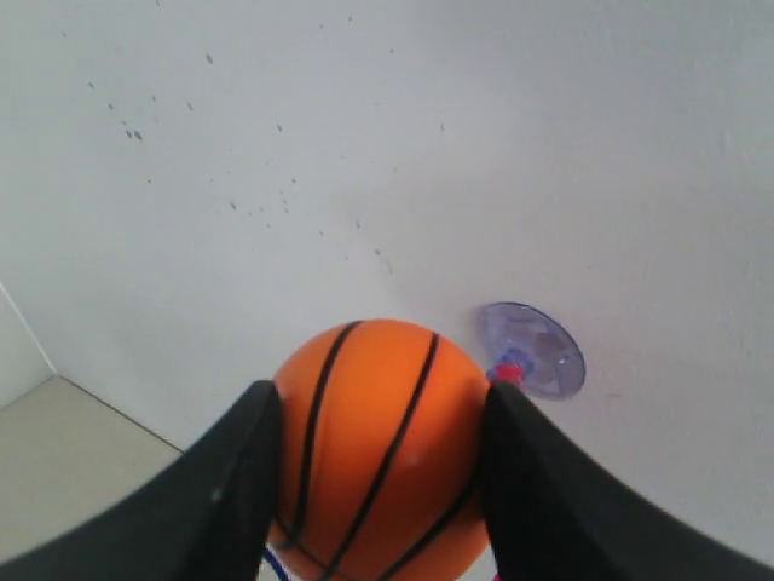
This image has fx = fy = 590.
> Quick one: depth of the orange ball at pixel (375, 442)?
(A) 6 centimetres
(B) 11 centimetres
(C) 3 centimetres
B
